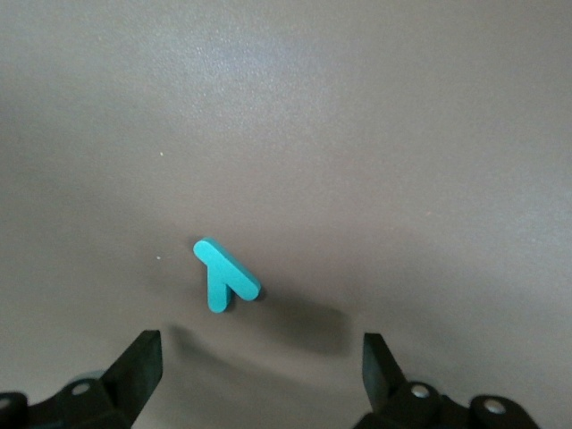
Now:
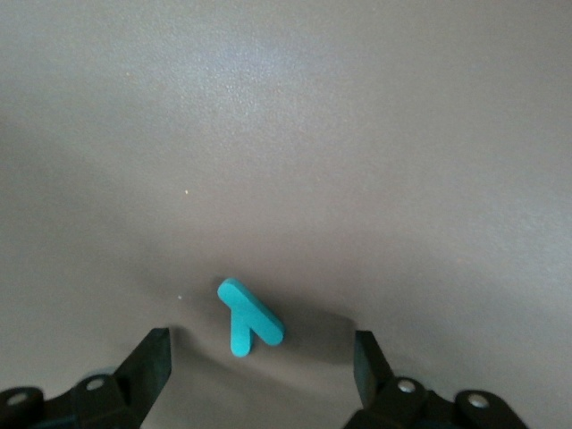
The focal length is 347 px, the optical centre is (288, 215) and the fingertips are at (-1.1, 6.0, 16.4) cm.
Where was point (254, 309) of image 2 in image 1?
[230, 266]
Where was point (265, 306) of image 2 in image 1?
[243, 266]
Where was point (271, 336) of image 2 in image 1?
[247, 291]
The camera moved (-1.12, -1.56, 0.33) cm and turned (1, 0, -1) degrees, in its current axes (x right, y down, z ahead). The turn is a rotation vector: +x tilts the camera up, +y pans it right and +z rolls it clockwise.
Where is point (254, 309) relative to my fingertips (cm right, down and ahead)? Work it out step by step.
Match in image 1: (230, 266)
Lens distortion: small
Without the rotation = (230, 266) rotated by (-1, 0, 1) degrees = (229, 271)
Disparity in y = 271 − 309 = -38 px
Pixels from centre = 271 − 215 = 56 px
Depth = (focal length × move down − pixels from centre × move ahead) / disparity = (347 × (-1.56) − 56 × 0.33) / (-38) = (-541.32 − 18.48) / (-38) = -559.8 / (-38) = 14.7 cm
Right of the camera = (x − centre x) × depth / focal length = (254 − 288) × 14.7 / 347 = -1.4 cm
Down from the camera = (y − centre y) × depth / focal length = (309 − 215) × 14.7 / 347 = 4.0 cm
Offset = (right, down, depth) − fingertips = (-1.4, 4.0, 14.7) − (-1.1, 6.0, 16.4) = (-0.3, -2.0, -1.7) cm
Would closing now pinch that exact spot? no
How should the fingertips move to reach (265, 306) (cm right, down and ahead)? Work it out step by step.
Match in image 1: (243, 266)
Lens distortion: small
Without the rotation = (243, 266) rotated by (-1, 0, 1) degrees = (242, 271)
Disparity in y = 271 − 306 = -35 px
Pixels from centre = 271 − 215 = 56 px
Depth = (focal length × move down − pixels from centre × move ahead) / disparity = (347 × (-1.56) − 56 × 0.33) / (-35) = (-541.32 − 18.48) / (-35) = -559.8 / (-35) = 16.0 cm
Right of the camera = (x − centre x) × depth / focal length = (265 − 288) × 16.0 / 347 = -1.1 cm
Down from the camera = (y − centre y) × depth / focal length = (306 − 215) × 16.0 / 347 = 4.2 cm
Offset = (right, down, depth) − fingertips = (-1.1, 4.2, 16.0) − (-1.1, 6.0, 16.4) = (0.0, -1.8, -0.4) cm
Would closing now pinch that exact spot? no
